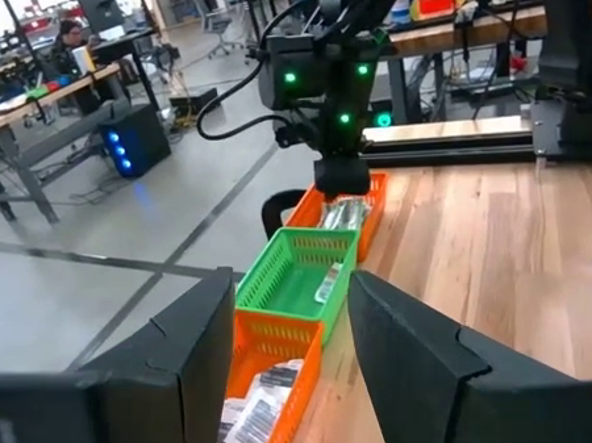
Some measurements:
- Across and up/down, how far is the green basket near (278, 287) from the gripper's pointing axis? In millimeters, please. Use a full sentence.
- The alignment correction needed for the green basket near (278, 287) in the end effector's frame is 9 mm to the right and 212 mm down.
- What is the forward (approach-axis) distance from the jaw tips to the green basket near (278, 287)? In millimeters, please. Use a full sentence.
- The gripper's remaining advance to be level with the green basket near (278, 287) is 386 mm.
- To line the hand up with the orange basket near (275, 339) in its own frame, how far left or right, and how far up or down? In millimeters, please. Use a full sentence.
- Aligning the claw with the orange basket near (275, 339) in the gripper's own frame takes 3 mm to the right and 217 mm down.
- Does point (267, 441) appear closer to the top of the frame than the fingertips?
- No.
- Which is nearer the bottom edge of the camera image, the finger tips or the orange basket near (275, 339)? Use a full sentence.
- The orange basket near (275, 339) is closer to the bottom edge than the finger tips.
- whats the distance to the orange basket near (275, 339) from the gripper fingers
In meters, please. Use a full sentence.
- The distance from the fingertips to the orange basket near (275, 339) is 0.356 m.
